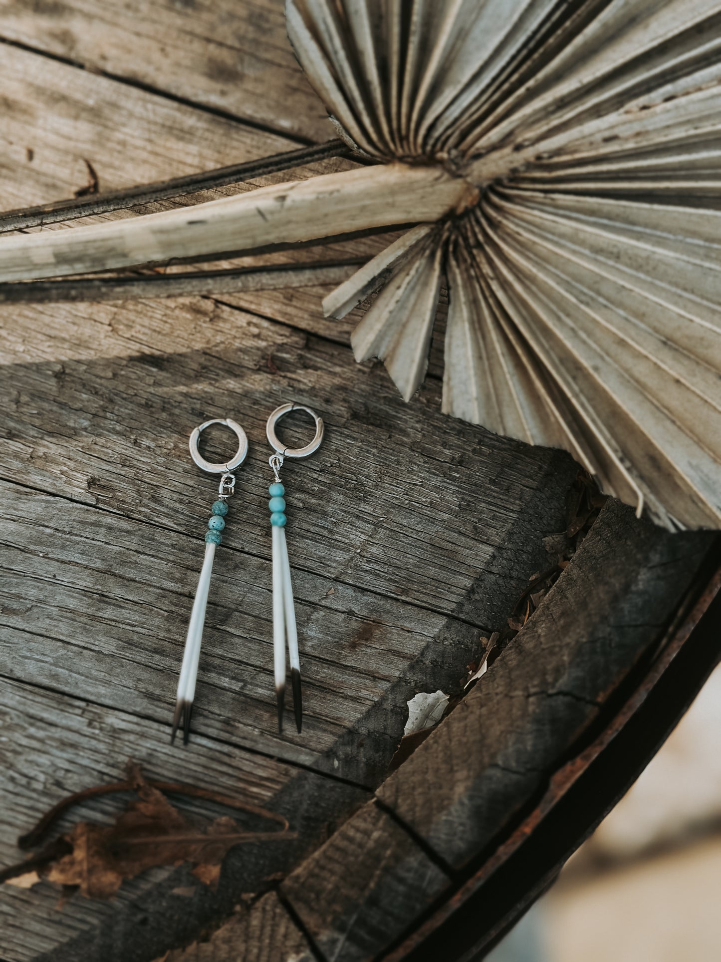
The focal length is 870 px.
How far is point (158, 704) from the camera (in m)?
0.20
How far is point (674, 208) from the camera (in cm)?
16.7
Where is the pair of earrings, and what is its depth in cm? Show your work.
Location: (280, 564)
Opposite edges: (184, 743), (277, 408)
Span in the image = √((277 − 184)² + (743 − 408)²) = 348 px
True span ≈ 7.9 cm
Distance = focal length × true span ÷ span in the image = 870 × 7.9 ÷ 348 = 19.8 cm
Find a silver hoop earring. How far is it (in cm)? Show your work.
Location: (283, 561)
Opposite edges: (280, 731), (286, 405)
Span in the image = √((286 − 280)² + (731 − 405)²) = 326 px
True span ≈ 7.5 cm
Distance = focal length × true span ÷ span in the image = 870 × 7.5 ÷ 326 = 20.0 cm
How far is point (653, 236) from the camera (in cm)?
17.0
